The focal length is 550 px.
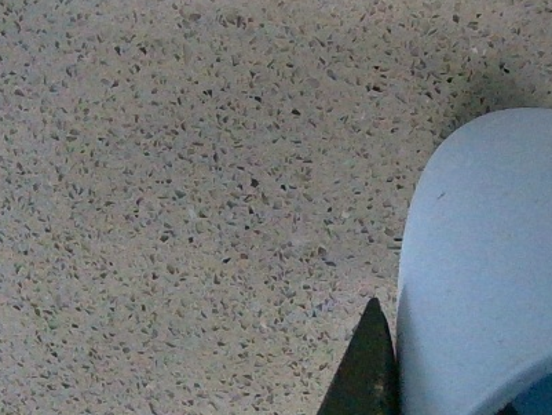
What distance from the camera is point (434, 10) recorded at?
16.5 centimetres

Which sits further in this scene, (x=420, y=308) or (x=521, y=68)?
(x=521, y=68)

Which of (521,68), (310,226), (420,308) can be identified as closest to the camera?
(420,308)

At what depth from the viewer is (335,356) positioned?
0.19 metres

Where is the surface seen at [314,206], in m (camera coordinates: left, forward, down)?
(-0.013, 0.181, 0.000)

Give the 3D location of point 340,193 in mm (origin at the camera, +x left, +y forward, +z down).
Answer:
(-21, 179, -5)

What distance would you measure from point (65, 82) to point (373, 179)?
11.0 centimetres

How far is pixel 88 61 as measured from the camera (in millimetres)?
192

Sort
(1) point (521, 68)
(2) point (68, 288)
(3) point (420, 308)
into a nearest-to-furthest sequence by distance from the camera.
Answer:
(3) point (420, 308) < (1) point (521, 68) < (2) point (68, 288)

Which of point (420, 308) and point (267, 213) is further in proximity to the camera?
point (267, 213)

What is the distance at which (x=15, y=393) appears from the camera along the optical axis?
8.47 inches

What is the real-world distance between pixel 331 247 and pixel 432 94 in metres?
0.06

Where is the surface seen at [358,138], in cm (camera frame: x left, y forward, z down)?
(-2.7, 17.6, -2.2)

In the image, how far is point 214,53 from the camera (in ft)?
0.60

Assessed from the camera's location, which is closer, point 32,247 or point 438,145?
point 438,145

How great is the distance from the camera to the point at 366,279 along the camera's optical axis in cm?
18.1

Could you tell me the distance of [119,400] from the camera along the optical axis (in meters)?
0.21

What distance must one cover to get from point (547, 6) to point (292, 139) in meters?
0.09

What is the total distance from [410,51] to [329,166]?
0.04 meters

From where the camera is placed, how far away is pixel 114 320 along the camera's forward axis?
203 mm

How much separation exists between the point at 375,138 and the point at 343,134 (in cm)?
1.0

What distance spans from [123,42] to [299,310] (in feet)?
0.35

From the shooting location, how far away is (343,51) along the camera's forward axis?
173mm
